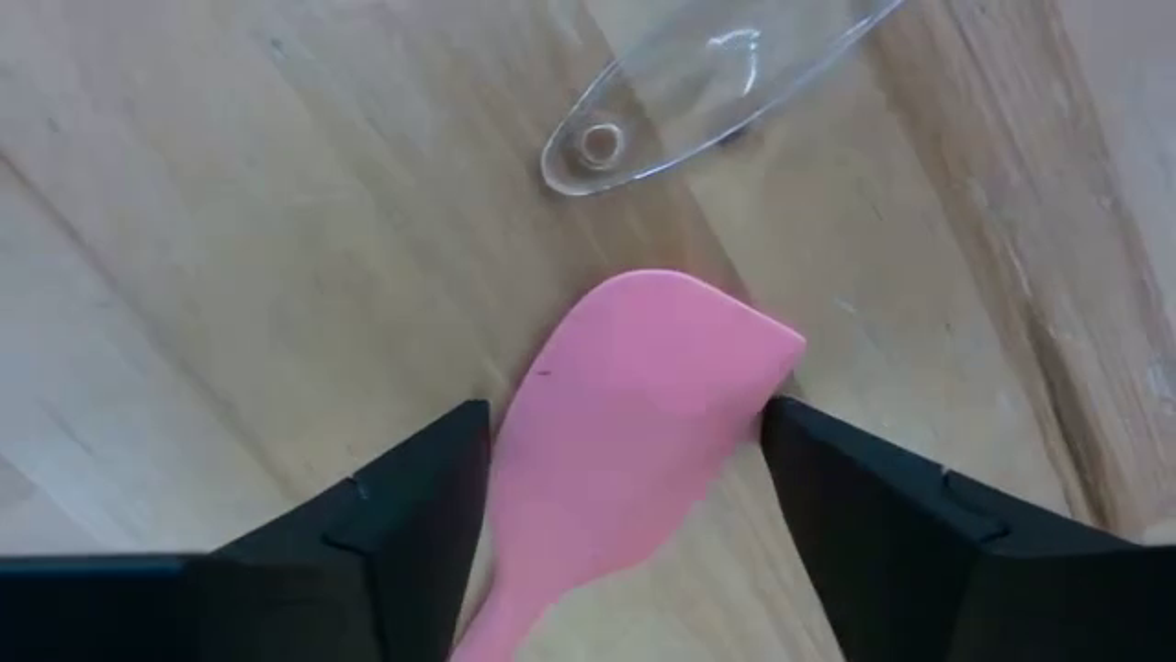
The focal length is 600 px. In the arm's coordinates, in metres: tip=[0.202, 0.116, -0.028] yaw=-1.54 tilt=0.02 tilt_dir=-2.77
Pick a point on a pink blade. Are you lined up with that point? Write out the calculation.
Pink blade: pixel (735, 370)
Where the gripper would land: (642, 429)
Error right in the image ≈ 0.011 m
Error up in the image ≈ 0.021 m
Image right, in the arm's axes = (cos(yaw), sin(yaw)) = (cos(-1.54), sin(-1.54)) = (0.031, -1.000)
Image up, in the arm's axes = (-sin(yaw), cos(yaw)) = (1.000, 0.031)
Move = error right × image right + error up × image up = 0.011 × (0.031, -1.000) + 0.021 × (1.000, 0.031) = (0.021, -0.010) m
Goal = tip + move = (0.202, 0.116) + (0.021, -0.010) = (0.223, 0.106) m
Distance to move = √(0.021² + (-0.010)²) = 0.023 m
Lined up (within 0.02 m)? 0.023 ≥ 0.02, so no
